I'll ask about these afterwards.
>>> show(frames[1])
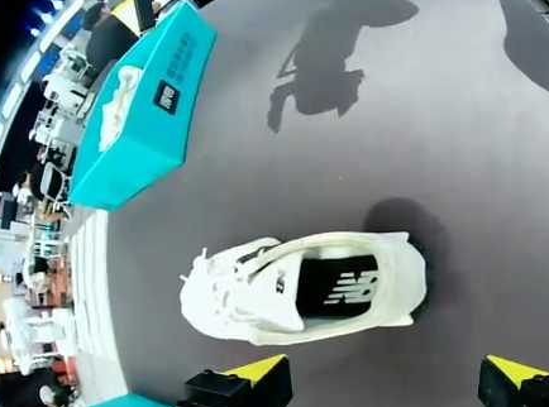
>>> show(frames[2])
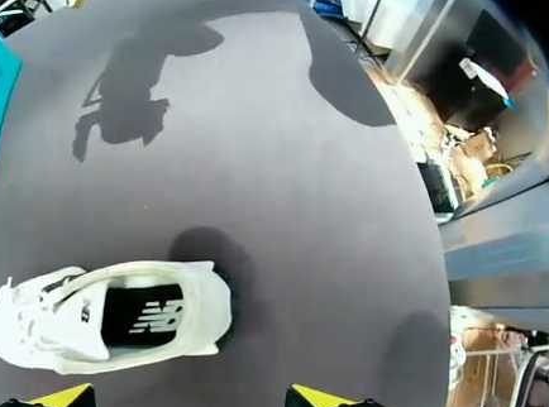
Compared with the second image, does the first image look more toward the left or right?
left
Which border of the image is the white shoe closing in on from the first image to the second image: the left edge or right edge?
left edge
